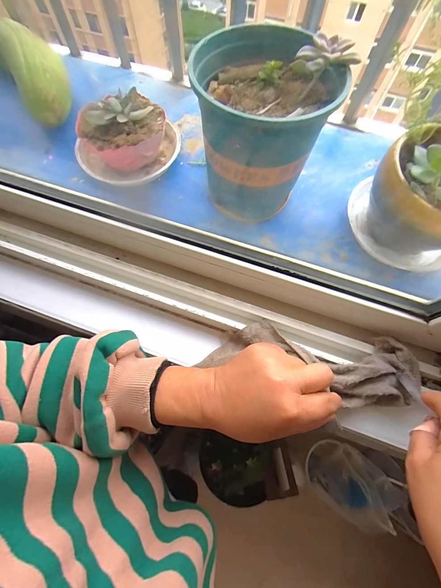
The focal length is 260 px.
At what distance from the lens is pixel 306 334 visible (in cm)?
32.7

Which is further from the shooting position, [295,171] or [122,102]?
[122,102]

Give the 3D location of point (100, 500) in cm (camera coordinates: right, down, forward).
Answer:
(-12.1, 20.7, 26.2)

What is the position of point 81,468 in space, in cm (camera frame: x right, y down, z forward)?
(-12.9, 16.3, 24.4)

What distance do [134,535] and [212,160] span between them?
1.365ft

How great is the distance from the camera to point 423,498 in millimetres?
159

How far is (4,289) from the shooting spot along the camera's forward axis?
0.348 metres

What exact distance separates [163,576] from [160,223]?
332 mm

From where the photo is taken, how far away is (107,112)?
36.0 cm

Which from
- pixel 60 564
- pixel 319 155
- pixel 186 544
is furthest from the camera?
pixel 319 155

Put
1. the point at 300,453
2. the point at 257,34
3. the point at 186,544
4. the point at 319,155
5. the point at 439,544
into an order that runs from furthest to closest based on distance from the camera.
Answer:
the point at 300,453, the point at 319,155, the point at 257,34, the point at 186,544, the point at 439,544

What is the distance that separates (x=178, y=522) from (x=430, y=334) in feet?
1.140

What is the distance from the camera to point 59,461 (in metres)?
0.228

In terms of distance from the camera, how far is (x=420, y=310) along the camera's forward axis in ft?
0.915

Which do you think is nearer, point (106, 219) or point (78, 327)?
point (106, 219)

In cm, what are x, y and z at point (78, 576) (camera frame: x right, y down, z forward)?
(-10.7, 21.3, 19.7)

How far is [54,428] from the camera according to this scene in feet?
0.840

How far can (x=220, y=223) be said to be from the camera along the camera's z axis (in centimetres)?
39.6

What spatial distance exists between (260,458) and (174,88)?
0.934m

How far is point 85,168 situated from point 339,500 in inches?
38.40

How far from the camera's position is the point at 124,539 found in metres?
0.249

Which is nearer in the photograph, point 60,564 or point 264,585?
point 60,564

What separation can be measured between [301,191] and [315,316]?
216mm
